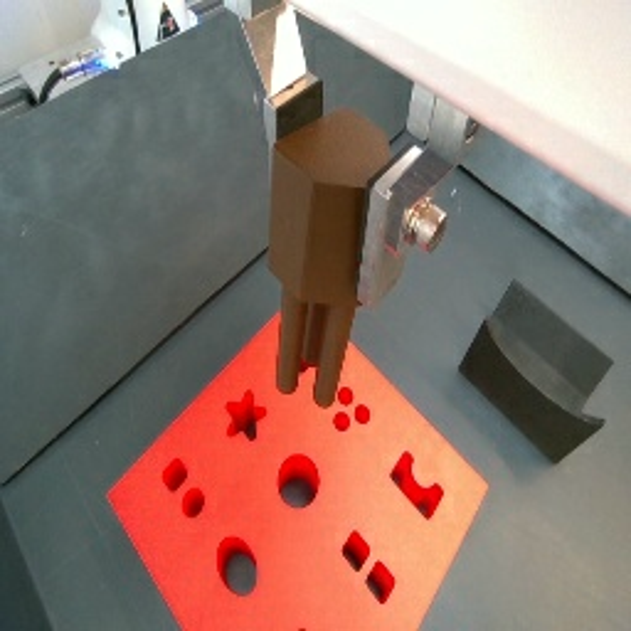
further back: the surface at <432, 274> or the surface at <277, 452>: the surface at <432, 274>
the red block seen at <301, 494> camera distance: 35.8 centimetres
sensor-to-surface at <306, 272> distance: 14.1 centimetres
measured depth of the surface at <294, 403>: 35.5 centimetres
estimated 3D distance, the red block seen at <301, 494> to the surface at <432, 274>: 27.1 centimetres
